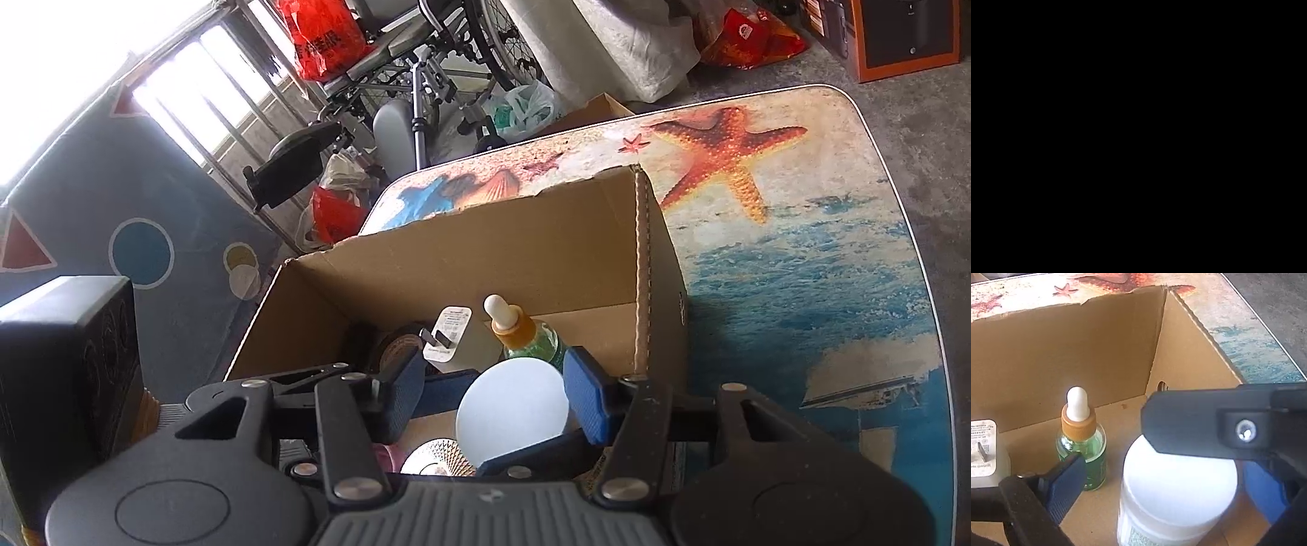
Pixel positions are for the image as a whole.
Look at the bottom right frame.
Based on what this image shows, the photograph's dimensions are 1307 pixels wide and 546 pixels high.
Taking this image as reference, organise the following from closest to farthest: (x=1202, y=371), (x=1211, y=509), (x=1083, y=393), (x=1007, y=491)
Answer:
(x=1007, y=491) < (x=1211, y=509) < (x=1083, y=393) < (x=1202, y=371)

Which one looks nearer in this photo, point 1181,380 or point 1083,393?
point 1083,393

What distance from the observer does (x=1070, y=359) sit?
0.26m

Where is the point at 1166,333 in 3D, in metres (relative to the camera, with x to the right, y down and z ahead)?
(0.020, -0.057, 0.259)

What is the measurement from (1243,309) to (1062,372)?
279 millimetres

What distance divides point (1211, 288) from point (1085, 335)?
272mm

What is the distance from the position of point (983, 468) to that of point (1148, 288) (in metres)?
0.17

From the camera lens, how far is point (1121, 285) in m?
0.43

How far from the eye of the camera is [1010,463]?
0.873ft

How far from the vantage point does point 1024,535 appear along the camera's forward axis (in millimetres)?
72

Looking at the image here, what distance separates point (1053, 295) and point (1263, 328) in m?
0.27

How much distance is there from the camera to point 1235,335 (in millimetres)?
395

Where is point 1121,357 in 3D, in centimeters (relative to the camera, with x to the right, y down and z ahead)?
(-1.5, -4.2, 27.7)

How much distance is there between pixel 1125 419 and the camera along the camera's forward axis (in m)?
0.31

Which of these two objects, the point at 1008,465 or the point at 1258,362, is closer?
the point at 1008,465

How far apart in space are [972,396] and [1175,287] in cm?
30.9

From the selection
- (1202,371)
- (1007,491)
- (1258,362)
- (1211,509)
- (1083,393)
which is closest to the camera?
(1007,491)

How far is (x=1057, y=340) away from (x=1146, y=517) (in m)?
0.15

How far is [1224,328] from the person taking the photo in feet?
1.32

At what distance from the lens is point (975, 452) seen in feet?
0.71

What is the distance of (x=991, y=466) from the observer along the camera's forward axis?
213 mm

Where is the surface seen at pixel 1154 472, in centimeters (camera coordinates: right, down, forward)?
(0.7, 2.9, 15.5)

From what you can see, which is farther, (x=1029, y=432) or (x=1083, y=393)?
(x=1029, y=432)
